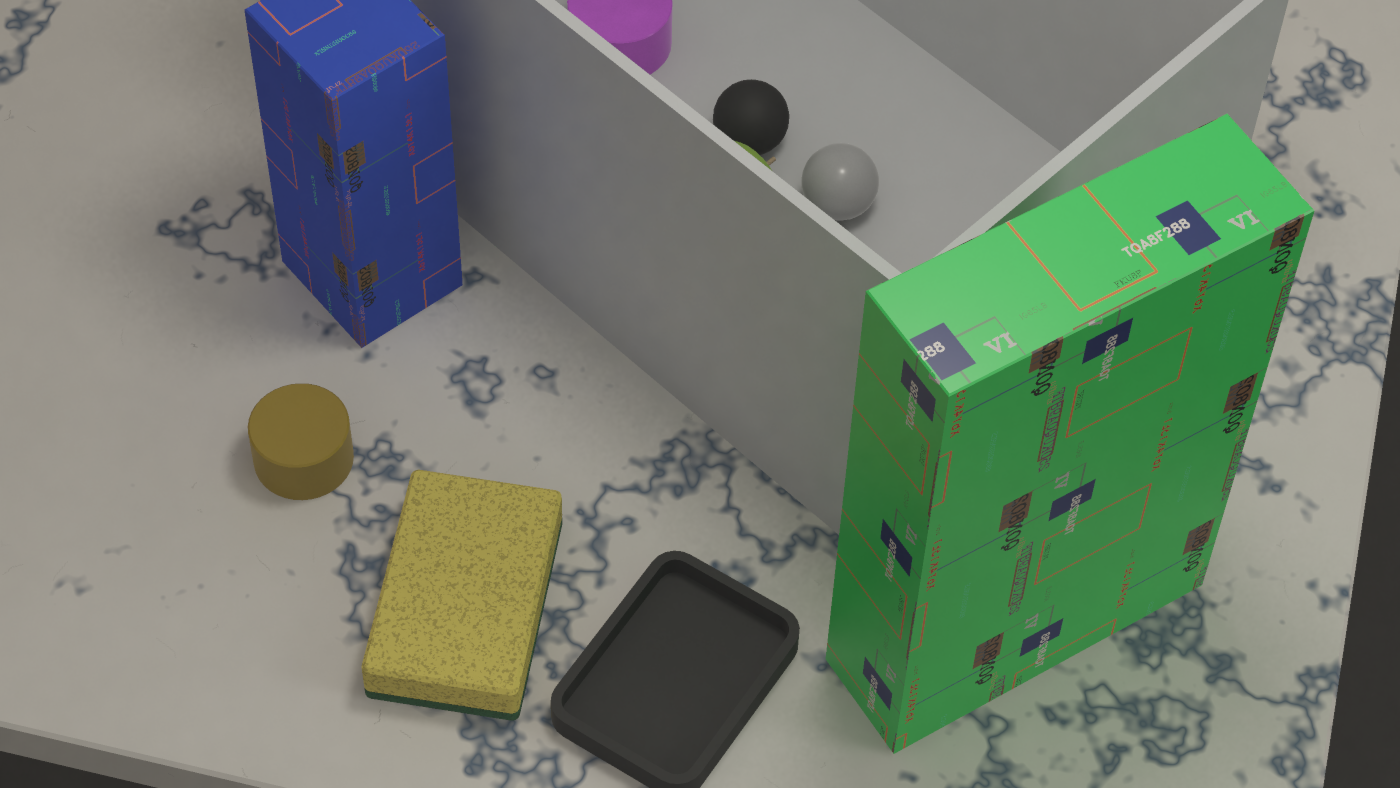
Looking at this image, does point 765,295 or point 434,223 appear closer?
point 765,295

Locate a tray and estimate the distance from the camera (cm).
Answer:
[675,673], 145.9 cm

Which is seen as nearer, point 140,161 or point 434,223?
point 434,223

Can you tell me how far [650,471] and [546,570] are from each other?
8.7 centimetres

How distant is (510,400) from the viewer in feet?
5.077

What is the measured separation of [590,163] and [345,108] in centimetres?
12.2

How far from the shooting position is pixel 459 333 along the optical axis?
1.570m

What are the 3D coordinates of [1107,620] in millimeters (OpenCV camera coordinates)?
(191, 106, 1462)

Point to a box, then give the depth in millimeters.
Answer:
[1055,426], 1270 millimeters

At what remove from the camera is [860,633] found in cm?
140.8

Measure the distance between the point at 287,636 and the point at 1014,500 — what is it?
14.67 inches

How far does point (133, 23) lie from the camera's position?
168.0 centimetres

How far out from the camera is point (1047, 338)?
121.3 centimetres

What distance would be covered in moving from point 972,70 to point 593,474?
0.317 meters

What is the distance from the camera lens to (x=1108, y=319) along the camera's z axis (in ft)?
4.013

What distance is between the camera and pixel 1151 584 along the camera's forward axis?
4.784 ft

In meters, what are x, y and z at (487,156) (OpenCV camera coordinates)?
(-0.105, -0.117, 1.542)

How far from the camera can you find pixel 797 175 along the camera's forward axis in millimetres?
1627

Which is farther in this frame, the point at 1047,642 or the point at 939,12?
the point at 939,12
